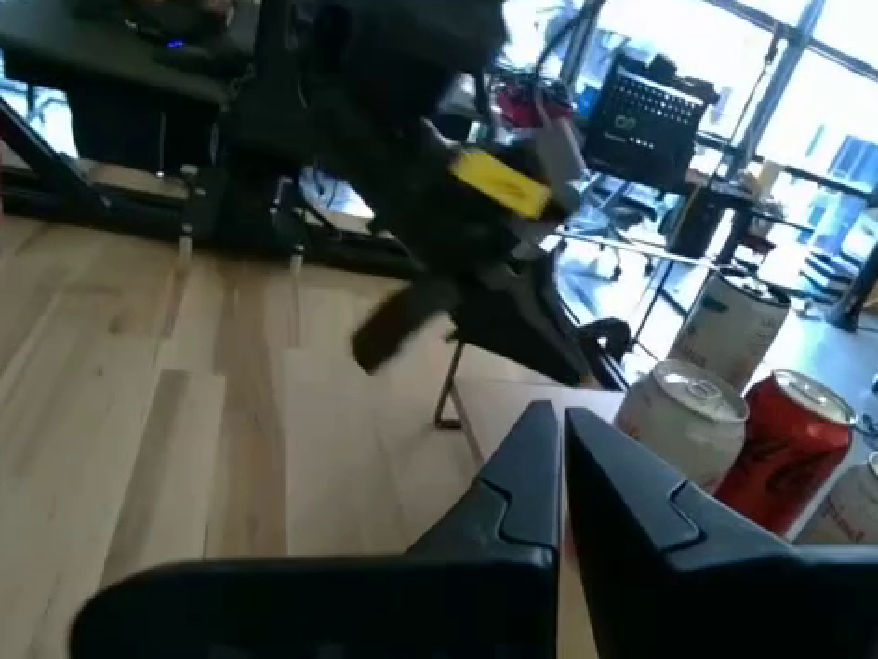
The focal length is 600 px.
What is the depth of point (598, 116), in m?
2.341
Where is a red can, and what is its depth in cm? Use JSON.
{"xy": [800, 417], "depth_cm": 34.0}
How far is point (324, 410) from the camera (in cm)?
46.5
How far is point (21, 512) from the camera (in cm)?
31.1
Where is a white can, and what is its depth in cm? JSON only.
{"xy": [681, 414], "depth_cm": 29.8}
